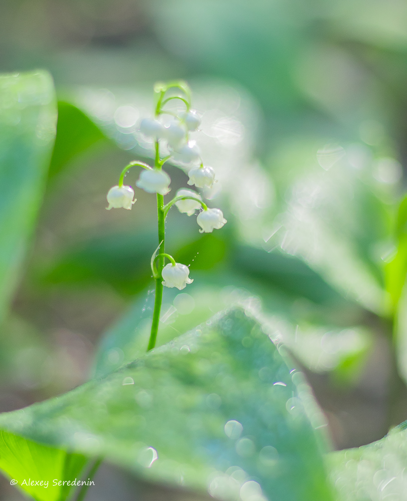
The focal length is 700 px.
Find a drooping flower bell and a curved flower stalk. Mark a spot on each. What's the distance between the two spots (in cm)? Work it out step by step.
Drooping flower bell: at (154, 181), depth ≈ 17.3 cm
Curved flower stalk: at (163, 183), depth ≈ 17.3 cm
Offset across the image ≈ 0.2 cm
Depth offset = 17.3 - 17.3 = 0.0 cm
Distance = √(offset across the image² + depth offset²) = √(0.2² + 0.0²) = 0.2 cm
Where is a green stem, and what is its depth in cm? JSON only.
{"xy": [160, 261], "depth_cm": 18.4}
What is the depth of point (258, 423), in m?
0.16
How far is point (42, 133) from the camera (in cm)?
22.4
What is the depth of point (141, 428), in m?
0.16
